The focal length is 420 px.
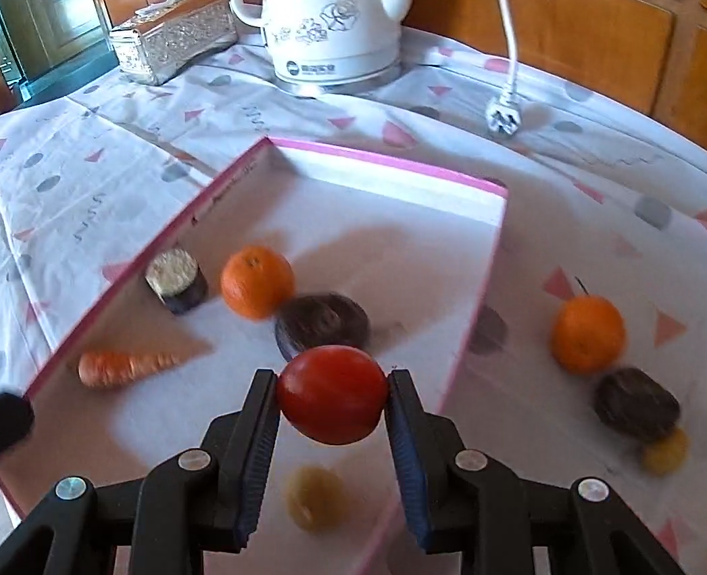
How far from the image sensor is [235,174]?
11.20 inches

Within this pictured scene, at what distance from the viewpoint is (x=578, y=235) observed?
0.259 meters

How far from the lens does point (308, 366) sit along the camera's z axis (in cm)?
11.3

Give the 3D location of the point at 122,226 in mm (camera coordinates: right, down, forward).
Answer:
(-187, -49, 299)

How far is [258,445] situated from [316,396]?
25 millimetres

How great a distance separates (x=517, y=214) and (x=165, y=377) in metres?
0.248

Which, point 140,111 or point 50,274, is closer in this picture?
point 50,274

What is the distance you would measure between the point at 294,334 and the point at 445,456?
121 mm

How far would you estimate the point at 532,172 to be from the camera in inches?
11.34

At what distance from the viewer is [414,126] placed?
1.072ft

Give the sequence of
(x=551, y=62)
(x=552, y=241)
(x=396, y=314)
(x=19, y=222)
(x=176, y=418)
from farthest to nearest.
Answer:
(x=551, y=62)
(x=19, y=222)
(x=552, y=241)
(x=396, y=314)
(x=176, y=418)

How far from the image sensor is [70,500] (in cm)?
6.0

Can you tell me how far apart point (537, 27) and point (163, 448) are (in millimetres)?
488

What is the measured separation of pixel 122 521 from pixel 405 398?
7.5 centimetres

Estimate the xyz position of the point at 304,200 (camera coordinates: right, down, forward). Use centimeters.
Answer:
(-3.5, -6.2, 29.0)

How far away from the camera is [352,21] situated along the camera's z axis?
0.344 meters

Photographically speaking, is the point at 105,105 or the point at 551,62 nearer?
the point at 551,62

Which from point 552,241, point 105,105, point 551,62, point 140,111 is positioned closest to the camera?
point 552,241

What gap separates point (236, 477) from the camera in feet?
0.244

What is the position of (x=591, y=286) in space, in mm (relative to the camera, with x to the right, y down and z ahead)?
(152, 1, 235)

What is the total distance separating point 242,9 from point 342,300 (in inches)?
16.59

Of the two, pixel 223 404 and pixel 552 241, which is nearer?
pixel 223 404

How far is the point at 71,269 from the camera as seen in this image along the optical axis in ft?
0.886
